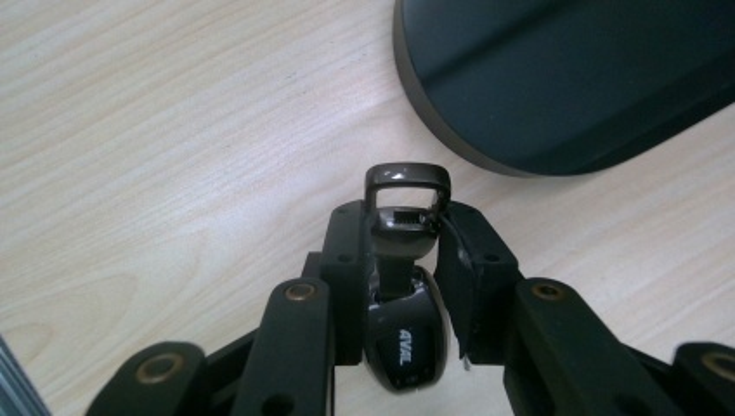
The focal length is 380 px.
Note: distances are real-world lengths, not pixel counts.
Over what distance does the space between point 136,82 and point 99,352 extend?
0.458 feet

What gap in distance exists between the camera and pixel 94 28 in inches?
7.30

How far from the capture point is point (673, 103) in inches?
7.98

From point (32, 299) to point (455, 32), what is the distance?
0.255 meters

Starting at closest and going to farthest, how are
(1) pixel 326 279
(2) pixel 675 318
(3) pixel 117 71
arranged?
(1) pixel 326 279
(3) pixel 117 71
(2) pixel 675 318

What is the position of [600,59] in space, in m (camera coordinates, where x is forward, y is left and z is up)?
(0.200, -0.125, 0.079)

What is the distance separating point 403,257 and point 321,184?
8.8 centimetres

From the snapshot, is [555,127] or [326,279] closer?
[326,279]

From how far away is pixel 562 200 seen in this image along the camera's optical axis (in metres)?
0.203

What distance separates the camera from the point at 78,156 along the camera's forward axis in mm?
187

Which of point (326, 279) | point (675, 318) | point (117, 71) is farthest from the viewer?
point (675, 318)

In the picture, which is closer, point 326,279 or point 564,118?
point 326,279

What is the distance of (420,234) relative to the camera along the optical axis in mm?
106

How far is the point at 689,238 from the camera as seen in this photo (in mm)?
208

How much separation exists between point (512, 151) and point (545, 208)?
36 mm

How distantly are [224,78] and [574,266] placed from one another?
0.210 m

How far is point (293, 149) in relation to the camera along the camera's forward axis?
193 mm

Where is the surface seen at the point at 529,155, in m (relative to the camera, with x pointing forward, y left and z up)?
(0.200, -0.086, 0.028)

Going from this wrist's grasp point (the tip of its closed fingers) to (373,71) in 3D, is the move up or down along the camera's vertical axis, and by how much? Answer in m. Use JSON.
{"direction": "up", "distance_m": 0.078}

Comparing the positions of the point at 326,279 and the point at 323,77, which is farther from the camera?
the point at 323,77

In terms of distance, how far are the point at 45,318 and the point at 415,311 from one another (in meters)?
0.190

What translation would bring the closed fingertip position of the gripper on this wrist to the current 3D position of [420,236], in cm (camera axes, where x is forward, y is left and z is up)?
(-0.7, -0.5, -0.1)

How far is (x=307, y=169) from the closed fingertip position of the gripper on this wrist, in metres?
0.094

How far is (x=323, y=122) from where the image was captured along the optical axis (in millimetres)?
193

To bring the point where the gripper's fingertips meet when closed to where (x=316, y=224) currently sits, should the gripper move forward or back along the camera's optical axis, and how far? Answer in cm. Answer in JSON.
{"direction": "forward", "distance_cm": 8.2}

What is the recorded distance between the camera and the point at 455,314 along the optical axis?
0.088 m

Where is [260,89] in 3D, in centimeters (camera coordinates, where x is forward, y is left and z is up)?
(19.1, 5.4, 6.1)
